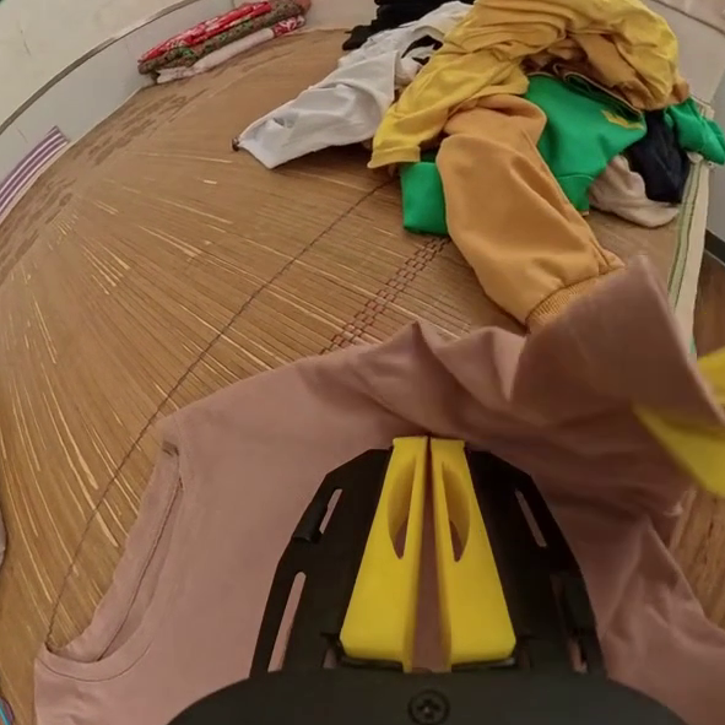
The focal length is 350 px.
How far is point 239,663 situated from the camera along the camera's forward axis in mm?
137

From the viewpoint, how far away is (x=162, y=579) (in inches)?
6.63

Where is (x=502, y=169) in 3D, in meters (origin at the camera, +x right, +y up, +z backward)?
(0.083, 0.131, -0.201)

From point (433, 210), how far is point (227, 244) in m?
0.19

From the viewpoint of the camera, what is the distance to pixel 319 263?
0.27 m

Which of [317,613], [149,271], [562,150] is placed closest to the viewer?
[317,613]

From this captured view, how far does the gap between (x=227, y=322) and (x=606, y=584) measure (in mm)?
299

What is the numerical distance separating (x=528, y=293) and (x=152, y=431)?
0.868 feet

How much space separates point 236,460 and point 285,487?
3.7 cm

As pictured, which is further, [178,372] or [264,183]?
[264,183]

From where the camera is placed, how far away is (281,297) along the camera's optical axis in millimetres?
260

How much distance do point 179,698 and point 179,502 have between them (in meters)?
0.12

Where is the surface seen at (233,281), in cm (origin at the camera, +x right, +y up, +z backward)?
(-10.7, 6.9, -28.3)

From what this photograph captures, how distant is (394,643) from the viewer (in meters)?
0.05

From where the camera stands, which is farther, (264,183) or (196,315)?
(264,183)

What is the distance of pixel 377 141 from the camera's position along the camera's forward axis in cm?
27.9

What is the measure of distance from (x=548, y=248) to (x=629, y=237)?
14.5cm

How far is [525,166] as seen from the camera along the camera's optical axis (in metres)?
0.20

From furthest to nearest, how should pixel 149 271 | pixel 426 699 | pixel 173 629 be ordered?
pixel 149 271 > pixel 173 629 > pixel 426 699

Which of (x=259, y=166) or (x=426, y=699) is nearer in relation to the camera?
(x=426, y=699)

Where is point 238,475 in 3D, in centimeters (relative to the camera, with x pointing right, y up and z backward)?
(-7.5, -6.2, -19.2)

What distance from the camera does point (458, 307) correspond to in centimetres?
22.4

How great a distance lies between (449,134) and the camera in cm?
26.0
